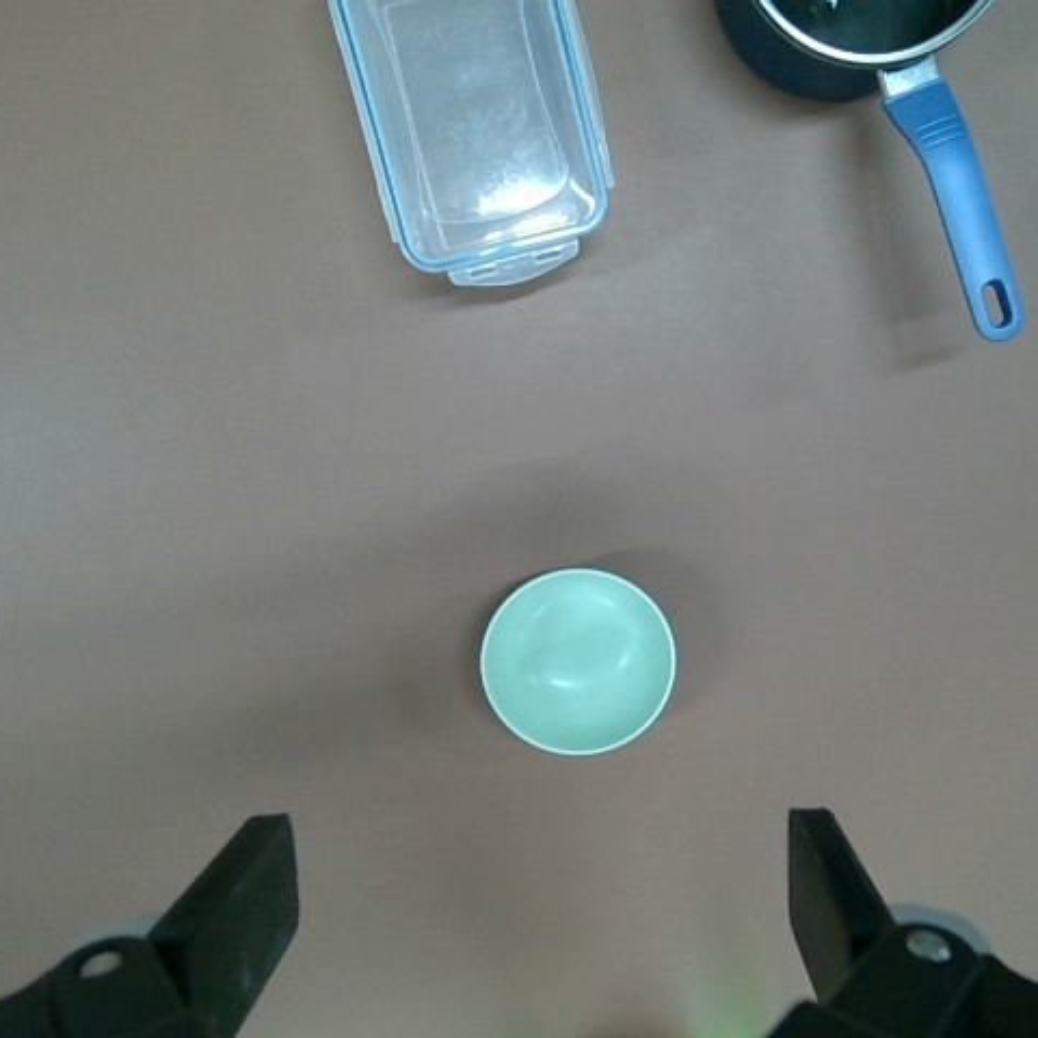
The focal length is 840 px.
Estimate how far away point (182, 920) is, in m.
0.115
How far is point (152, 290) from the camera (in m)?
0.572
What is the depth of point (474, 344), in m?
0.586
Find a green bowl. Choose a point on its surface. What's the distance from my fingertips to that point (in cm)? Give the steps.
Where the fingertips would meet: pixel (542, 827), depth ~ 16.4 cm
Green bowl: pixel (580, 643), depth ~ 61.9 cm
Ahead = object depth - fingertip depth = 61.9 - 16.4 = 45.5 cm
Right of the fingertips ~ -0.2 cm
Down from the fingertips ~ 2.9 cm
Distance = sqrt(ahead**2 + right**2 + down**2) = sqrt(45.5**2 + (-0.2)**2 + 2.9**2) = 45.6 cm
